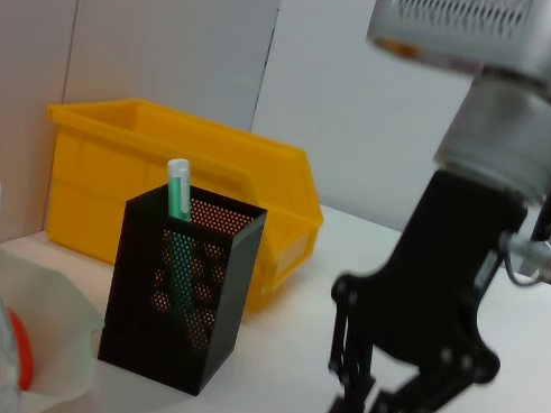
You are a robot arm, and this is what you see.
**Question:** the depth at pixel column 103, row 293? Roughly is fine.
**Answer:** 21 in

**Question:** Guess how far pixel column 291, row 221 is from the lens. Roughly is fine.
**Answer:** 25 in

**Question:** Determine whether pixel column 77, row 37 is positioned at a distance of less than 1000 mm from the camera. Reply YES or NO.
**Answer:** YES

